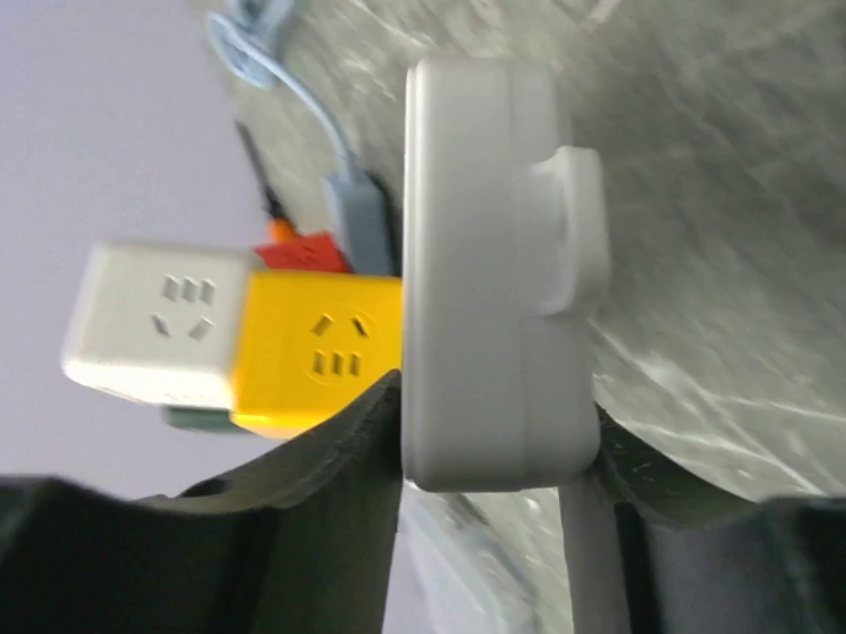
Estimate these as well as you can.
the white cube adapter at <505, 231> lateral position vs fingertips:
Right: 0.2 inches.
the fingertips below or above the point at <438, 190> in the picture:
Below.
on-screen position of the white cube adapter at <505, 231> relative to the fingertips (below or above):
Above.
